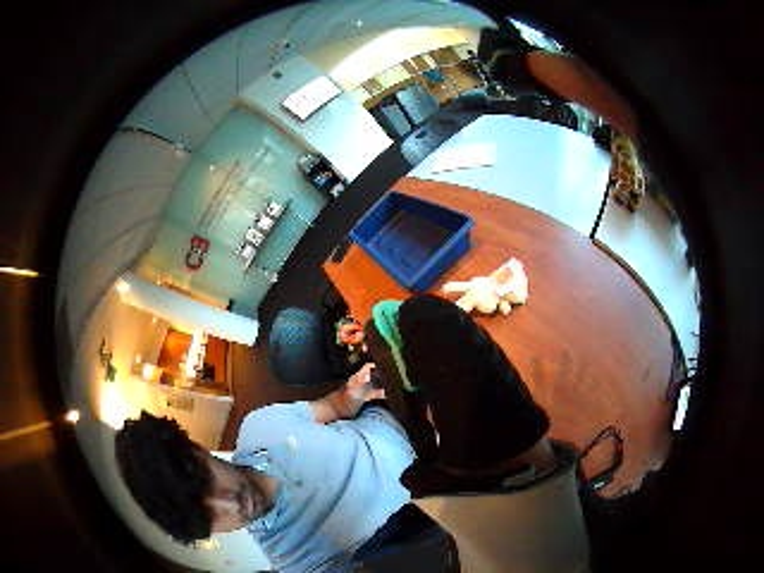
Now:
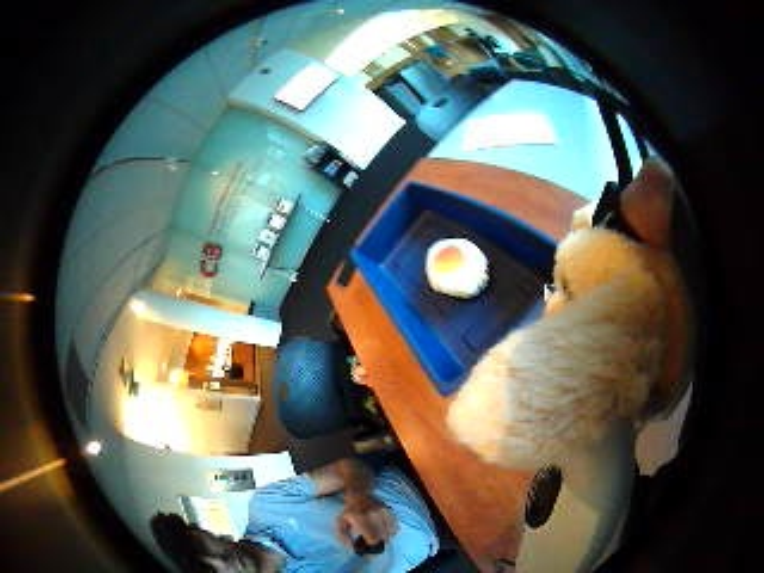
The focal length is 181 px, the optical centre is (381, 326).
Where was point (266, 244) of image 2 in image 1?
[252, 243]
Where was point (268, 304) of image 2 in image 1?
[246, 303]
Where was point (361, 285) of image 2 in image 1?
[356, 254]
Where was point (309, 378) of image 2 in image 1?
[301, 338]
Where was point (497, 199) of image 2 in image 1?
[445, 203]
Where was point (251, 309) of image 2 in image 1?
[230, 306]
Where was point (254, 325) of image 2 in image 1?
[232, 321]
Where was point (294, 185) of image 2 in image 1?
[285, 190]
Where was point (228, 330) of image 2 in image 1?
[206, 322]
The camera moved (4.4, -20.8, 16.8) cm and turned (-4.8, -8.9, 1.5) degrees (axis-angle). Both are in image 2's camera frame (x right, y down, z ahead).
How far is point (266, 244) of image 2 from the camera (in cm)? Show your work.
In image 1: (252, 243)
Lens distortion: too large to triangulate
Estimated depth ~ 229.2 cm
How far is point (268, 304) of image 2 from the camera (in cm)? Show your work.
In image 1: (246, 303)
Lens distortion: too large to triangulate
Estimated depth ~ 304.8 cm
